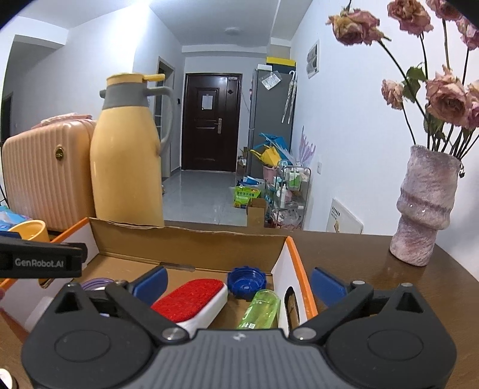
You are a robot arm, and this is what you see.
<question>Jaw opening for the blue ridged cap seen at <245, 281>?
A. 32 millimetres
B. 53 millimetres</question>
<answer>B</answer>
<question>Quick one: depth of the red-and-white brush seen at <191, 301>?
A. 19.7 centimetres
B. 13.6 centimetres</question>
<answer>A</answer>
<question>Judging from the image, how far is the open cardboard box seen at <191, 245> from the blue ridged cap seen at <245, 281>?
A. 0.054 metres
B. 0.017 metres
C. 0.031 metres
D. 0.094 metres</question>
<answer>D</answer>
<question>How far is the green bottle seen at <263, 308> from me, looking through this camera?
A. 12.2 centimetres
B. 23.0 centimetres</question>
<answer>B</answer>
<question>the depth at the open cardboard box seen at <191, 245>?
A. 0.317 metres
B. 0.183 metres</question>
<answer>A</answer>
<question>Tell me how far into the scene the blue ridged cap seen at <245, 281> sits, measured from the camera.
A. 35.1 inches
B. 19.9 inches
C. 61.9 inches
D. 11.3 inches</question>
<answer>D</answer>
